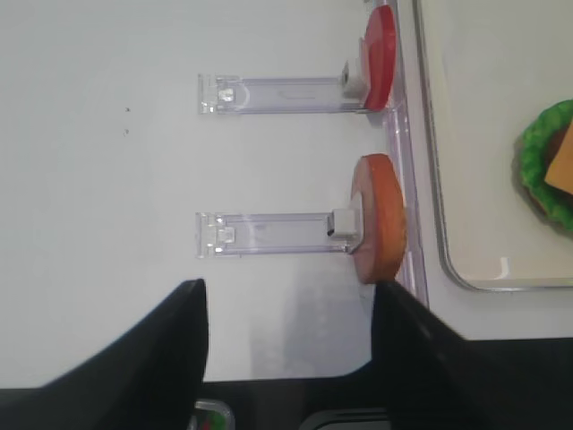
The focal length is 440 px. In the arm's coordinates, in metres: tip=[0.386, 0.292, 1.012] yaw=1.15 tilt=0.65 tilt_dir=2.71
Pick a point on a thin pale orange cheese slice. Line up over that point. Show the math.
Thin pale orange cheese slice: at (560, 174)
Spot straight below the gripper: (284, 312)
Gap right in the picture ≈ 0.208 m
Gap up in the picture ≈ 0.101 m
Picture right, in the arm's axes = (cos(yaw), sin(yaw)) = (cos(1.15), sin(1.15)) = (0.408, 0.913)
Picture up, in the arm's axes = (-sin(yaw), cos(yaw)) = (-0.913, 0.408)
Move = gap right × picture right + gap up × picture up = 0.208 × (0.408, 0.913) + 0.101 × (-0.913, 0.408) = (-0.007, 0.231) m
New position = tip + move = (0.386, 0.292) + (-0.007, 0.231) = (0.379, 0.523) m
Distance to move = √((-0.007)² + 0.231²) = 0.231 m
Lined up to begin with (within 0.02 m)? 0.231 ≥ 0.02, so no
